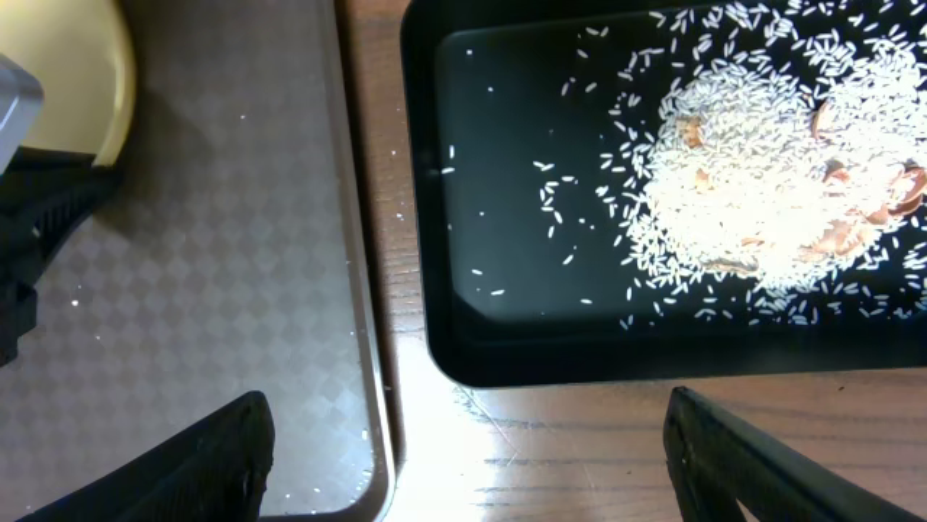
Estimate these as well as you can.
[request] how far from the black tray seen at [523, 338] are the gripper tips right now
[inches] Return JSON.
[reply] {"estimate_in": 6.7}
